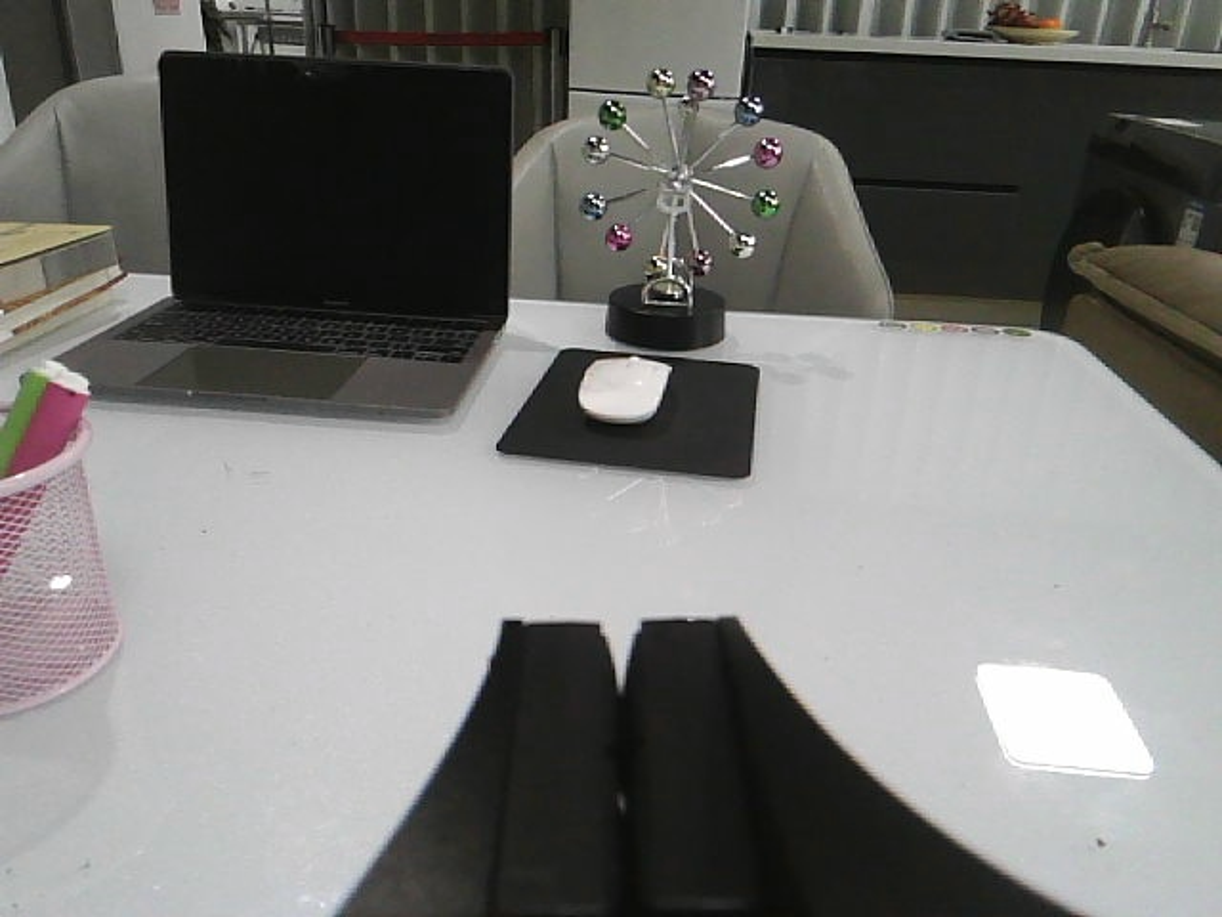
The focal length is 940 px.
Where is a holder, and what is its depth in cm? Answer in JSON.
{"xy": [62, 631], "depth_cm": 37.8}
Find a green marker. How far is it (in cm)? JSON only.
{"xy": [35, 381], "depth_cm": 38.4}
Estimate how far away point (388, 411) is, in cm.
63.8
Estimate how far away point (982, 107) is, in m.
3.207
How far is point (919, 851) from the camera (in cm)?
7.3
